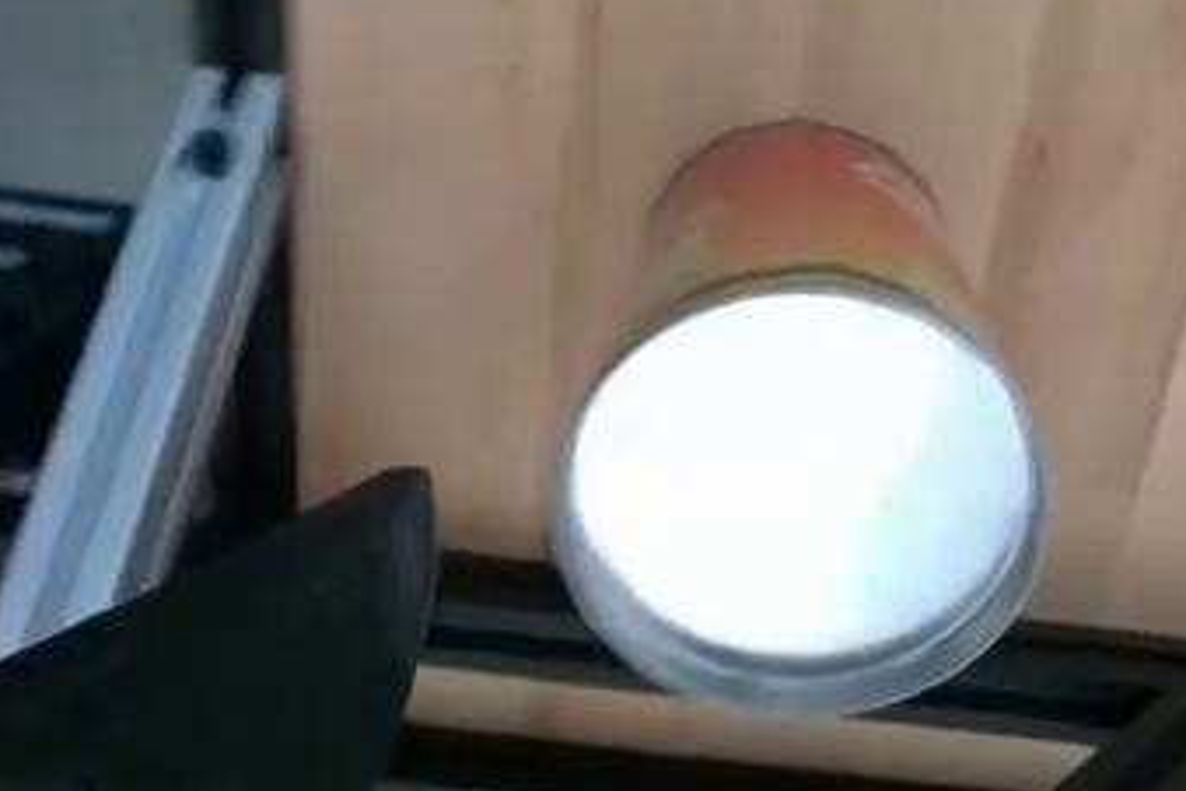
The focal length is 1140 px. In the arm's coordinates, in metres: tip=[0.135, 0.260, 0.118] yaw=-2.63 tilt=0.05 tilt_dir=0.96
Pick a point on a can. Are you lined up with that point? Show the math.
Can: at (802, 488)
Going straight down, the gripper lands at: (836, 360)
Error right in the image: about -0.004 m
Error up in the image: about -0.019 m
Image right, in the arm's axes = (cos(yaw), sin(yaw)) = (cos(-2.63), sin(-2.63)) = (-0.872, -0.490)
Image up, in the arm's axes = (-sin(yaw), cos(yaw)) = (0.490, -0.872)
Move = error right * image right + error up * image up = -0.004 * (-0.872, -0.490) + (-0.019) * (0.490, -0.872) = (-0.006, 0.019) m
New position = tip + move = (0.135, 0.260) + (-0.006, 0.019) = (0.129, 0.279) m
Distance to move = sqrt((-0.006)^2 + 0.019^2) = 0.01992 m
Lined up (within 0.02 m)? 0.01992 < 0.02, so yes
